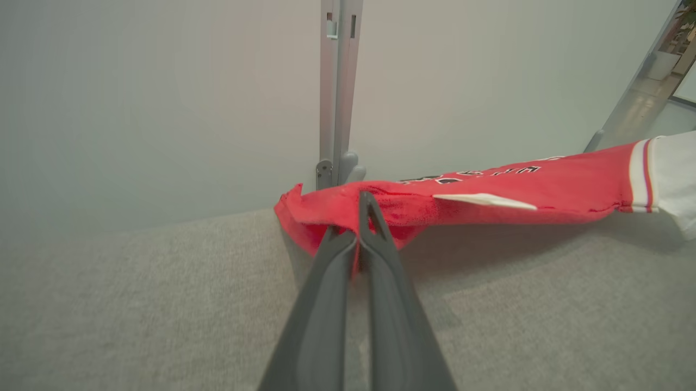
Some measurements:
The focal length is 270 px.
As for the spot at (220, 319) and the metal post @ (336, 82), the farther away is the metal post @ (336, 82).
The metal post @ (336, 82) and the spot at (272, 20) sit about 0.144 metres from each other.
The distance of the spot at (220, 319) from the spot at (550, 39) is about 0.805 metres.
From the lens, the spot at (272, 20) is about 0.390 metres away.
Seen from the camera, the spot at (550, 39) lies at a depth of 0.588 metres.
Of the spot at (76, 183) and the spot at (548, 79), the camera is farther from the spot at (548, 79).
